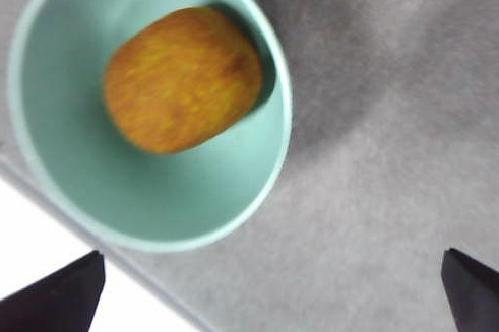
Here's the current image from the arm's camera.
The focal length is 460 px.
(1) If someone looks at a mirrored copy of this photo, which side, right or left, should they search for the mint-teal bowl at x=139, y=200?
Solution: Right
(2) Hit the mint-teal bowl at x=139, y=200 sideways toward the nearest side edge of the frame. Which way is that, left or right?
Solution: Left
